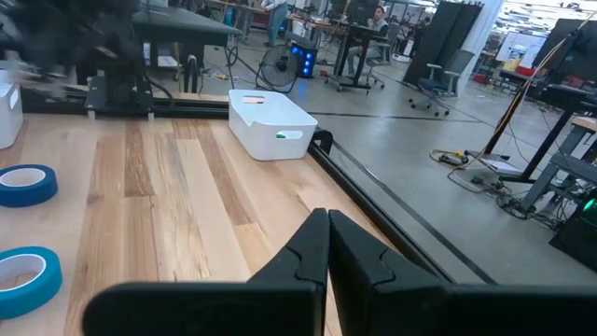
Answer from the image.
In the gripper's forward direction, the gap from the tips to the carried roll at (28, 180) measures 0.250 m.
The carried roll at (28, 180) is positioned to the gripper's left.
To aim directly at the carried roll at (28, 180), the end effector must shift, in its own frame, down.
